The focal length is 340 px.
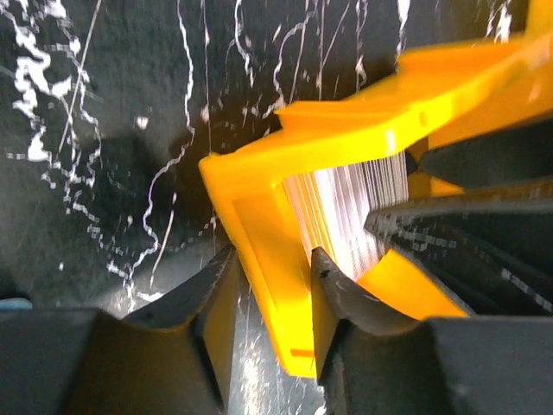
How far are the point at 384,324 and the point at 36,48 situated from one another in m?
0.133

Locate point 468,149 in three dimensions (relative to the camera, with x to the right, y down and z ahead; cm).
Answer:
(10.4, -3.3, 18.2)

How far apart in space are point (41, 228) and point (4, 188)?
0.018m

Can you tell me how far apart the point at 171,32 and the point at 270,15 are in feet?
0.157

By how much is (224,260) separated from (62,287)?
0.066 m

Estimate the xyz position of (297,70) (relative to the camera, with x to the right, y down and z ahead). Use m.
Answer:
(0.010, -0.069, 0.166)

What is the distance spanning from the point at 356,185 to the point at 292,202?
0.045m

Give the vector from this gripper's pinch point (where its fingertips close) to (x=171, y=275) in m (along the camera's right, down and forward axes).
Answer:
(-0.047, 0.010, 0.005)

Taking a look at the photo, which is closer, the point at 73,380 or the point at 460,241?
the point at 73,380

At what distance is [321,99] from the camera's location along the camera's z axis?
0.179 meters

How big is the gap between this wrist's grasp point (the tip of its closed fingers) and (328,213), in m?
0.038

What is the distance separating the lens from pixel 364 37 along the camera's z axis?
185mm

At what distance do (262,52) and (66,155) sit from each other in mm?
93

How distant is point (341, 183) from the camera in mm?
170

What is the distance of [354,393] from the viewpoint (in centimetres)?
6.5

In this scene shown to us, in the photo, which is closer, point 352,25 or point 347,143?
point 347,143

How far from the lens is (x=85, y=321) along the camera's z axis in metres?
0.036

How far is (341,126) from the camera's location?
0.116 metres

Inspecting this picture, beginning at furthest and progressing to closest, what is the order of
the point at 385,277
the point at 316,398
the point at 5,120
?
the point at 316,398, the point at 385,277, the point at 5,120

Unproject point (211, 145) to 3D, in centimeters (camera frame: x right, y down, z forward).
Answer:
(-3.0, -2.9, 15.1)

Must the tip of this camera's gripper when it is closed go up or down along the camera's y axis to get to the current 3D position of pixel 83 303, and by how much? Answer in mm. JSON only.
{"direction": "down", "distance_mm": 18}

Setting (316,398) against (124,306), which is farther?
(316,398)

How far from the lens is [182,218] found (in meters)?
0.151

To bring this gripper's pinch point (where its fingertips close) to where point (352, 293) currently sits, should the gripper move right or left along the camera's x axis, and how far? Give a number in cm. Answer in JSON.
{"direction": "right", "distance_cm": 2.3}

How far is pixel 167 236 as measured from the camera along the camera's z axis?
0.149 m

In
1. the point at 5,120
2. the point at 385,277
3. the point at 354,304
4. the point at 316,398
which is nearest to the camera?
the point at 354,304

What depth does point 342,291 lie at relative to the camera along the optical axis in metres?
0.094
